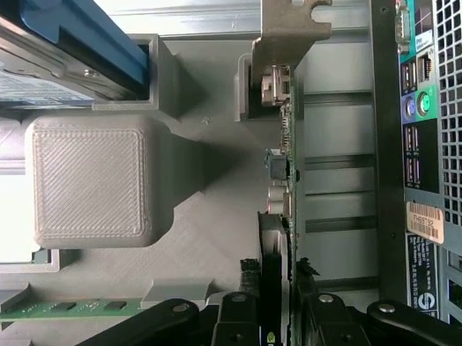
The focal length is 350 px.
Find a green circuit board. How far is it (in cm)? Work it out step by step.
Position in the image: (28, 310)
Edges: (5, 312), (139, 305)
Size in the image = sqrt((139 - 5)^2 + (312 - 305)^2) = 134 px
Physical size: about 7.2 cm
Depth = focal length * physical size / size in the image = 350 * 7.2 / 134 = 18.8 cm
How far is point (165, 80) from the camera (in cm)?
18.3
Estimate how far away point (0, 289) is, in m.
0.209
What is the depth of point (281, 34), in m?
0.095
